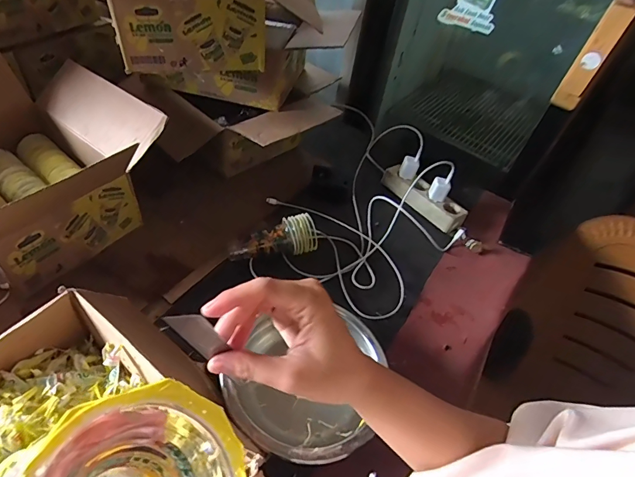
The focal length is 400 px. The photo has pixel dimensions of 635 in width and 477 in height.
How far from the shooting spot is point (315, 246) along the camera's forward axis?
2.519 ft

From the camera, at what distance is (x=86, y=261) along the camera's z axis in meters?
0.673

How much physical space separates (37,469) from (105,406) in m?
0.026

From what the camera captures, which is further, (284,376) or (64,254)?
(64,254)

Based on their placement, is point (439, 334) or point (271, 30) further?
point (271, 30)

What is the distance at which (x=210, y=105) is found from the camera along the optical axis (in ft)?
2.836

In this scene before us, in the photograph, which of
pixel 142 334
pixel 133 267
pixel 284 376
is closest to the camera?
pixel 284 376

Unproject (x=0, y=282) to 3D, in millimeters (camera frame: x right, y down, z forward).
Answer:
(-536, 74, 618)

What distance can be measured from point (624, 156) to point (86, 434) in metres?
1.523

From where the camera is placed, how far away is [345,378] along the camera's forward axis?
258 millimetres

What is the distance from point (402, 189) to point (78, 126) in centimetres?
69.8

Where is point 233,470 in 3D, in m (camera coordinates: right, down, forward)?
(-0.032, 0.087, 0.146)

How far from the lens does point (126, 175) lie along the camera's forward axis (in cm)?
66.4

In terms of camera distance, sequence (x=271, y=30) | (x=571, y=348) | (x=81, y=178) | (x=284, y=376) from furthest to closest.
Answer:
1. (x=571, y=348)
2. (x=271, y=30)
3. (x=81, y=178)
4. (x=284, y=376)

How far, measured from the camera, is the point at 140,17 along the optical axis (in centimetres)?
59.7

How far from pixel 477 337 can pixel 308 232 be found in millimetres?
340

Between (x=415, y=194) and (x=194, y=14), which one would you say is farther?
(x=415, y=194)

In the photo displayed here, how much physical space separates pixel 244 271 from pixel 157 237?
187 millimetres

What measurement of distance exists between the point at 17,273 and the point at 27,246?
47mm

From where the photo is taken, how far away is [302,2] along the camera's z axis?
715 mm

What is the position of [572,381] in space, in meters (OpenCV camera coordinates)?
(0.645, 0.365, 1.079)

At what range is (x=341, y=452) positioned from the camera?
1.585ft

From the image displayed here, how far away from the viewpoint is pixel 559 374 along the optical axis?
3.562 feet
